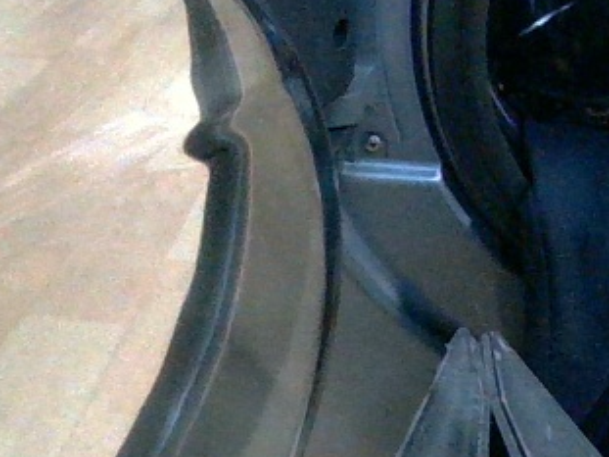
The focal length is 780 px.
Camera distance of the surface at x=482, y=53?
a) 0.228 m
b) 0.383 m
b)
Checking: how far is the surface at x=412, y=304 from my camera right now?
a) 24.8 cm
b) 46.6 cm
b)
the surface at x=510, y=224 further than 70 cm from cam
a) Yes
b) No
b)
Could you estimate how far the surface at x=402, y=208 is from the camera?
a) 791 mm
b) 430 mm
b)
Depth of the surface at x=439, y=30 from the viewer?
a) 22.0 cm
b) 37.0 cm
b)
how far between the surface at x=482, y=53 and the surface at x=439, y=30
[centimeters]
2.8 cm
